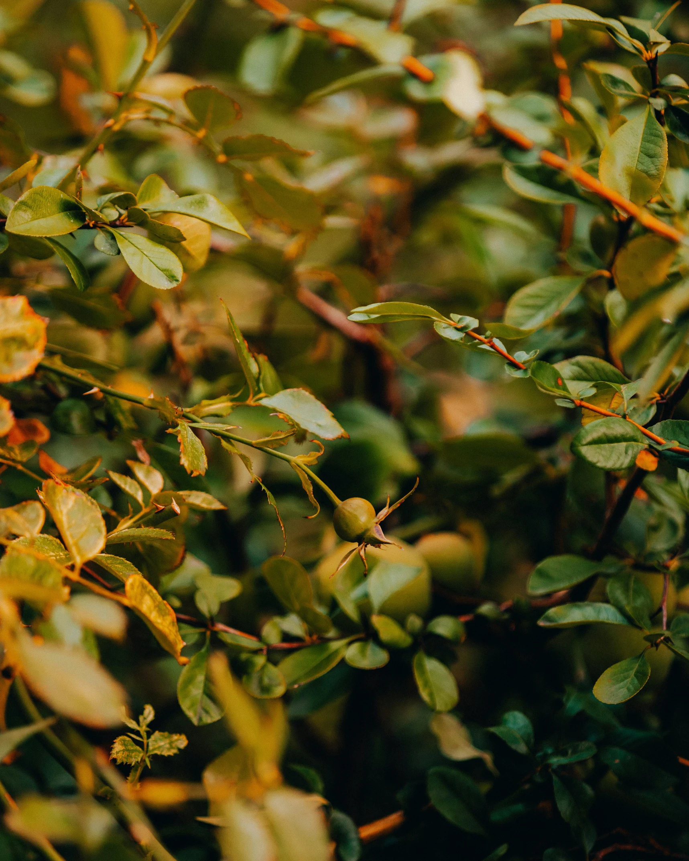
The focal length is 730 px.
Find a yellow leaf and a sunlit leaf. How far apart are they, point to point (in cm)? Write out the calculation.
Yellow leaf: at (251, 721), depth: about 17.3 cm
Sunlit leaf: at (155, 615), depth: about 20.6 cm
Difference across the image: about 3.6 cm
Depth difference = 20.6 - 17.3 = 3.3 cm
Straight-line distance = sqrt(difference across the image^2 + depth difference^2) = sqrt(3.6^2 + 3.3^2) = 4.9 cm
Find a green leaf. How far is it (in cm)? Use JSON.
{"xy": [72, 683], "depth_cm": 16.2}
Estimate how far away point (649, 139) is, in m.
0.242
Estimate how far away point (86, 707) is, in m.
0.160
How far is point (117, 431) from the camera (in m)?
0.278
